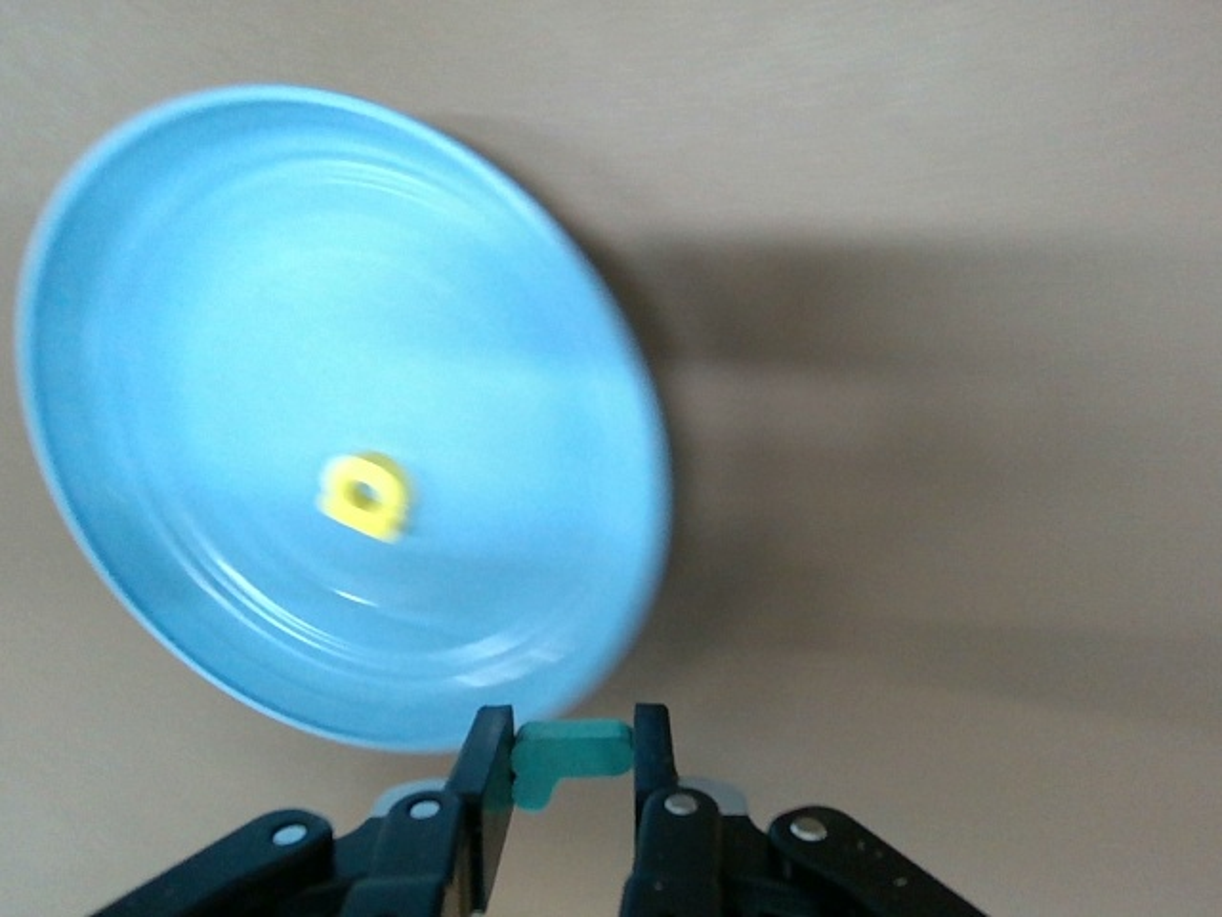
Q: I'd like to know the width of the blue plate. In cm, please. Round it.
A: The blue plate: about 20 centimetres.
